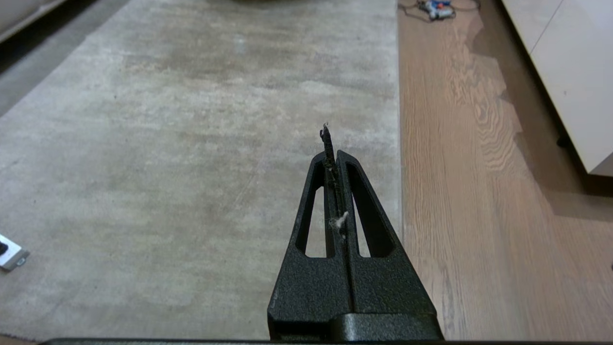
Query: I need to know which of the spot at (x=327, y=45) and the spot at (x=40, y=130) is farther from the camera.
Result: The spot at (x=327, y=45)
Query: The spot at (x=538, y=27) or the spot at (x=51, y=311): which one is farther away from the camera?
Result: The spot at (x=538, y=27)
Query: Need to know if the spot at (x=436, y=212) is further from the camera than the spot at (x=144, y=46). Answer yes or no.
Result: No
Query: Tell me the distance between the camera and the spot at (x=189, y=160). Measure in mm. A rough figure will do.
Result: 997 millimetres
Query: need distance the spot at (x=327, y=45) to the spot at (x=436, y=212)
Measure in mm. A rough figure will do.
Result: 887 millimetres
